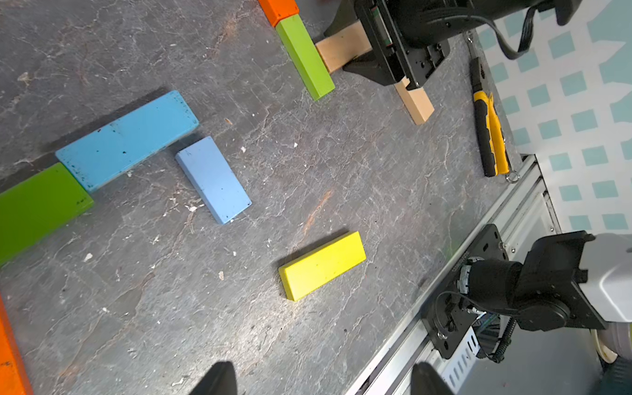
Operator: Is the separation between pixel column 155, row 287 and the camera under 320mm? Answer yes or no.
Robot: yes
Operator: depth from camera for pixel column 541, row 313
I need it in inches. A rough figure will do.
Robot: approx. 12in
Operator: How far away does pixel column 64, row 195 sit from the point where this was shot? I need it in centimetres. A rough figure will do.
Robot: approx. 19cm
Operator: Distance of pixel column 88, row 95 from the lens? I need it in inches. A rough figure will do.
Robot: approx. 9in
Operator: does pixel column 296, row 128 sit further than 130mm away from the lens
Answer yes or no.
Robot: yes
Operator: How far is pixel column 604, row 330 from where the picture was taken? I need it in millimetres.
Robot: approx. 605mm
